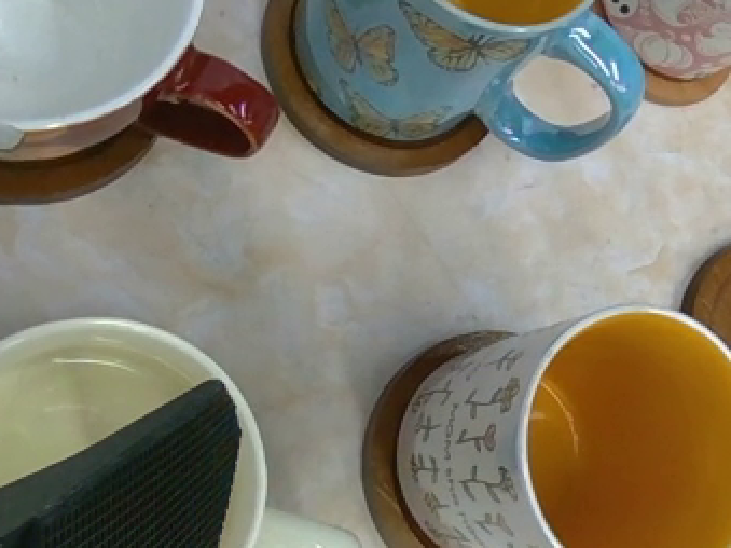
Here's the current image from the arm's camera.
Query: From the camera, how far is the point at (78, 240) (meters)? Return JSON.
Result: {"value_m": 0.362}
Query: From the camera, how far is the point at (484, 272) (meters)? Return JSON.
Result: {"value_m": 0.406}
Query: From the camera, how far is the point at (456, 298) (meters)? Return JSON.
Result: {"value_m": 0.399}
